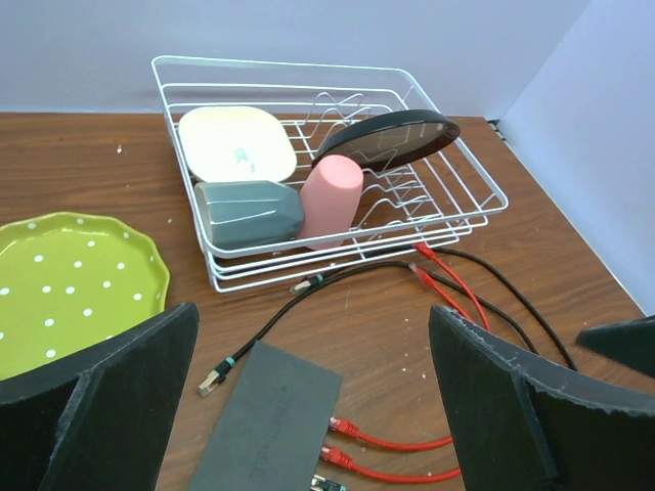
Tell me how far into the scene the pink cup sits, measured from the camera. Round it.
Around 0.44 m.
